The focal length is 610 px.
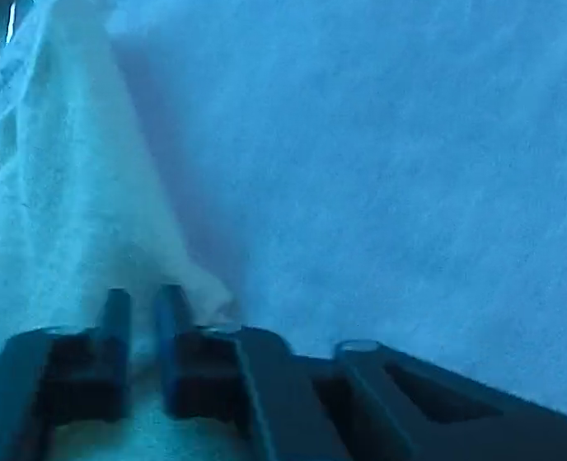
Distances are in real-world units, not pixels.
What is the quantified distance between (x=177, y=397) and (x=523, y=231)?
0.069 metres

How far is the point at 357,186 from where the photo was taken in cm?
13.9

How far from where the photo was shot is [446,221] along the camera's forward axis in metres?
0.122

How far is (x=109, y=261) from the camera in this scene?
145mm

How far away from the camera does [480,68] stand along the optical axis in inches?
4.93

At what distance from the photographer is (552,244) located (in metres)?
0.106

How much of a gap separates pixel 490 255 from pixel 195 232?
0.267ft

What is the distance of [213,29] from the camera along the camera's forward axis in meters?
0.193

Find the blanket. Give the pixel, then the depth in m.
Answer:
(367,30), 0.149 m

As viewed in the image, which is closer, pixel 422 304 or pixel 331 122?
pixel 422 304

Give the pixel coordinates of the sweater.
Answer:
[63, 178]

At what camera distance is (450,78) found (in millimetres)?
130

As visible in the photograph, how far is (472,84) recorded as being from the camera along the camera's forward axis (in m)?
0.126

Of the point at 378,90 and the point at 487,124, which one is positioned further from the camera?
the point at 378,90

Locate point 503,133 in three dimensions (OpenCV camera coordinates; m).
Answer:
(0.045, -0.018, 0.118)

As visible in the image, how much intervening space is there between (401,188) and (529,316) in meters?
0.041

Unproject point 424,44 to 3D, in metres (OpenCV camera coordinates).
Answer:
(0.034, -0.041, 0.137)

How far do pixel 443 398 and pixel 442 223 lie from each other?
0.048 metres

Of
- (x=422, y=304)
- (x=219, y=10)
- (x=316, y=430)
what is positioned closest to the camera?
(x=316, y=430)
